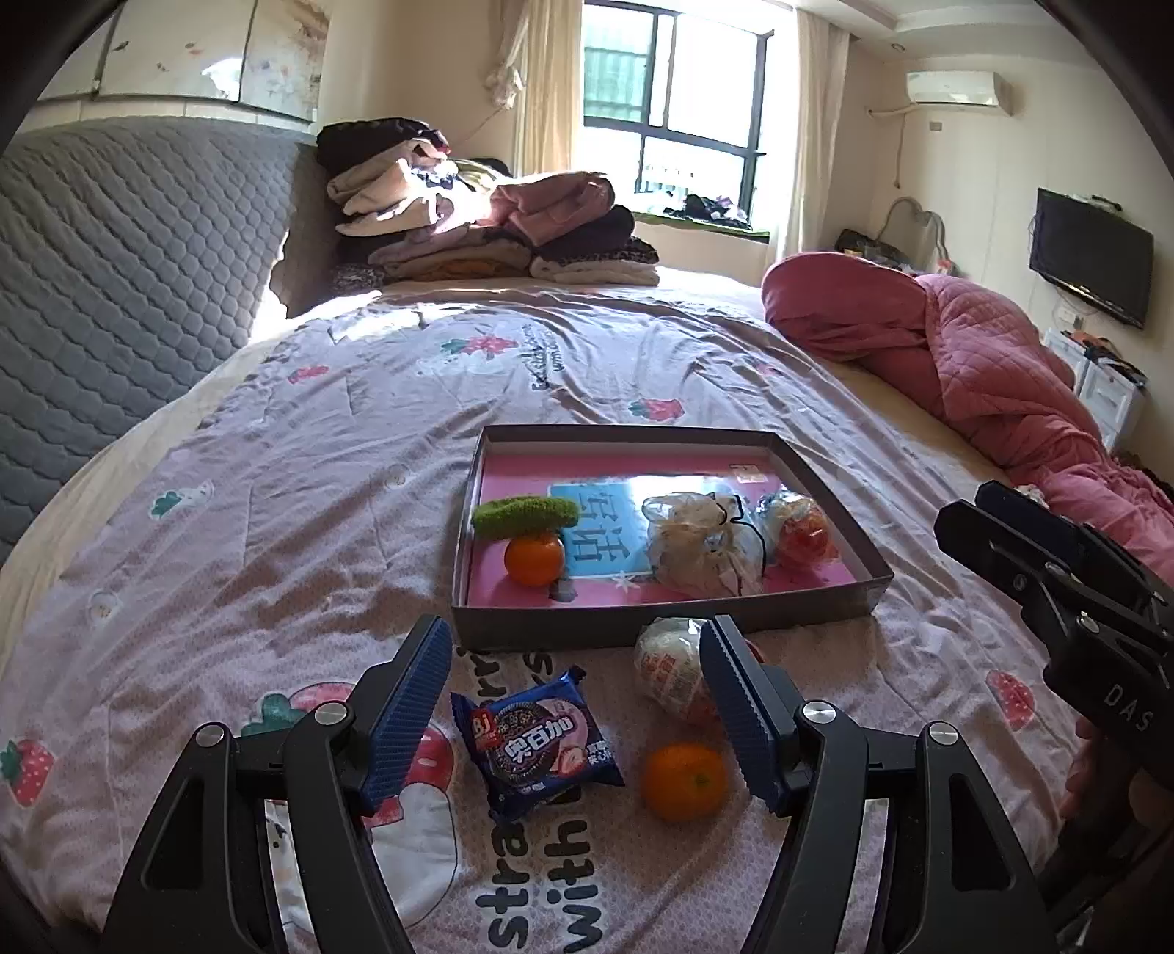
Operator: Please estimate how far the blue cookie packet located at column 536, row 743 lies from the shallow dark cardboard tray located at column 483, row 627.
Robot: Approximately 79 mm.
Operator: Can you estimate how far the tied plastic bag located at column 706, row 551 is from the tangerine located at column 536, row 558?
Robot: Roughly 111 mm.
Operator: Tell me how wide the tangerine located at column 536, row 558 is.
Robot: It's about 39 mm across.
